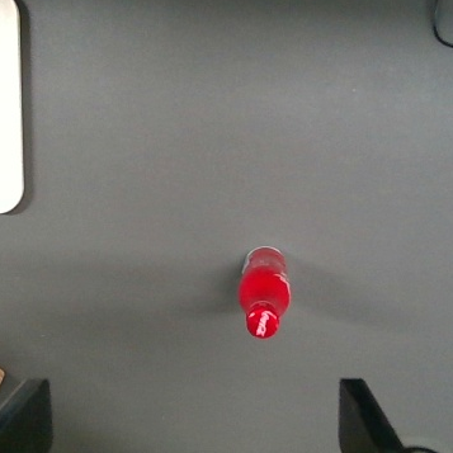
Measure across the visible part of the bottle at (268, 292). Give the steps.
True size ≈ 5.0 cm
Edges: (239, 292), (289, 292)
Apparent size = 289 − 239 = 50 px
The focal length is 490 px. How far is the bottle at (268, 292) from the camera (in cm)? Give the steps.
Depth = focal length × true size / apparent size = 490 × 5.0 / 50 = 49.0 cm
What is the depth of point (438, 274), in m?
0.59
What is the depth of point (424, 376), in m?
0.61
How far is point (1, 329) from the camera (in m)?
0.65
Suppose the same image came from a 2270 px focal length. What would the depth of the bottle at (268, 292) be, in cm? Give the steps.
Depth = focal length × true size / apparent size = 2270 × 5.0 / 50 = 227.0 cm
